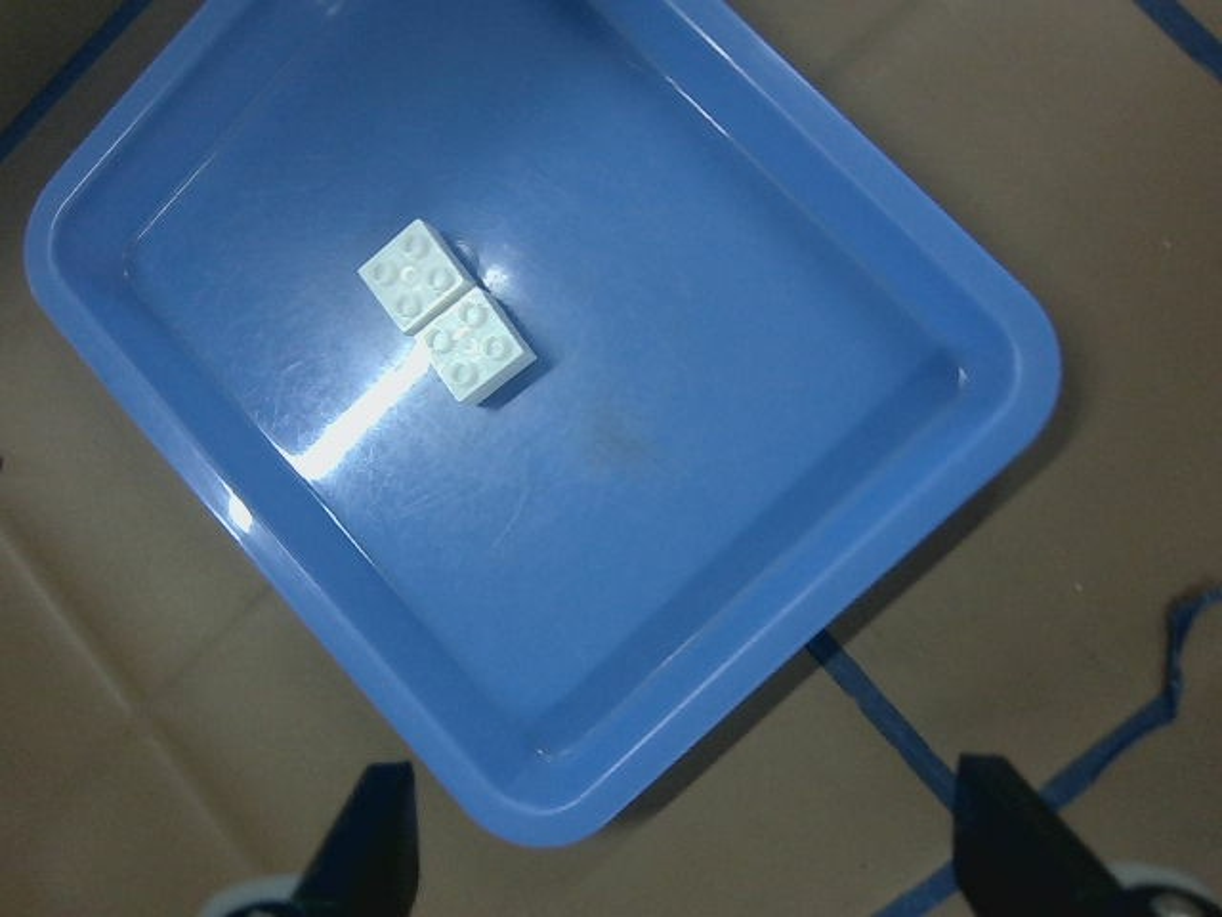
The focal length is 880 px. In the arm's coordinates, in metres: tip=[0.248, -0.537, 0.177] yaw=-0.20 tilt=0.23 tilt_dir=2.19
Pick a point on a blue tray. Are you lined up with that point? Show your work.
Blue tray: at (787, 367)
Where the gripper would land: (726, 656)
Error right in the picture: about 0.024 m
Error up in the picture: about 0.102 m
Picture right, in the arm's axes = (cos(yaw), sin(yaw)) = (cos(-0.20), sin(-0.20)) = (0.980, -0.199)
Picture up, in the arm's axes = (-sin(yaw), cos(yaw)) = (0.199, 0.980)
Move = error right * picture right + error up * picture up = 0.024 * (0.980, -0.199) + 0.102 * (0.199, 0.980) = (0.044, 0.095) m
Target = tip + move = (0.248, -0.537) + (0.044, 0.095) = (0.292, -0.442) m
Distance to move = sqrt(0.044^2 + 0.095^2) = 0.105 m
Lined up (within 0.02 m)? 0.105 >= 0.02, so no
